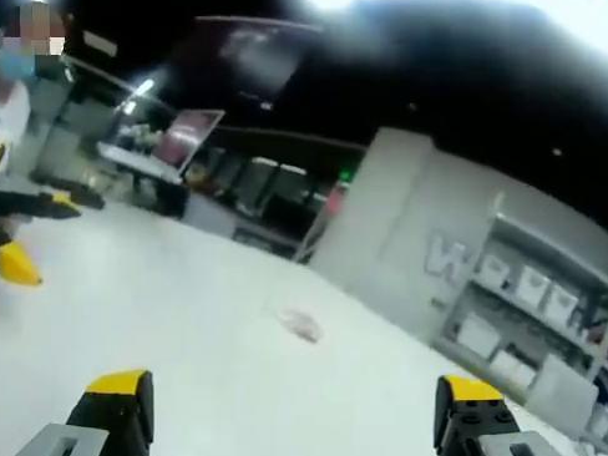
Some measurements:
Measured from the camera, the spot at pixel (x=228, y=86) is 714 millimetres away.
A string stretched from the spot at pixel (x=126, y=120) to the spot at pixel (x=233, y=441) would measure 4373 millimetres.
In this image, the depth of the spot at pixel (x=471, y=206) is roughly 2468 millimetres.
The distance between the lens and the spot at pixel (x=233, y=441) is 151 millimetres.
The spot at pixel (x=249, y=333) lies at roughly 356 millimetres from the camera.
As the crow flies, the spot at pixel (x=432, y=411) to the spot at pixel (x=471, y=206) is 2701 millimetres.
Between the spot at pixel (x=475, y=297) and the spot at pixel (x=126, y=120), the one that lies farther from the camera is the spot at pixel (x=126, y=120).
